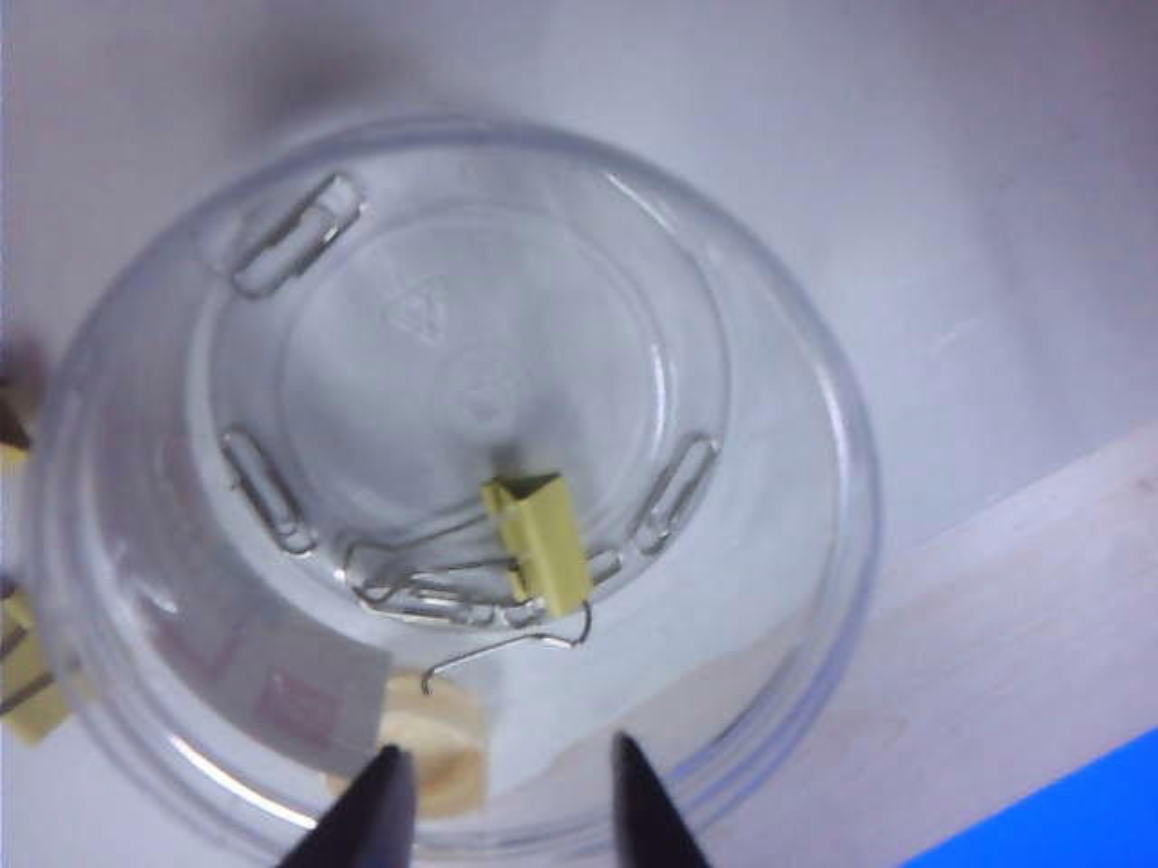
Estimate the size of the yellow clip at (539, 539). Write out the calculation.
Physical size ≈ 2.7 cm
Edge pixels: (520, 480), (564, 614)
Apparent size = sqrt((564 - 520)^2 + (614 - 480)^2) = 141 px
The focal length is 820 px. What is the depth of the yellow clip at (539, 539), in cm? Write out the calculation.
Distance = focal length * physical size / apparent size = 820 * 2.7 / 141 = 15.7 cm
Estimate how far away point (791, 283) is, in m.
0.159
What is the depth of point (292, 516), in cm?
15.9
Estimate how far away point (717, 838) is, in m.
0.276
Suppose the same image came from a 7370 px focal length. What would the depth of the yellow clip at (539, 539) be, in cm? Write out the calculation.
Distance = focal length * physical size / apparent size = 7370 * 2.7 / 141 = 141.1 cm
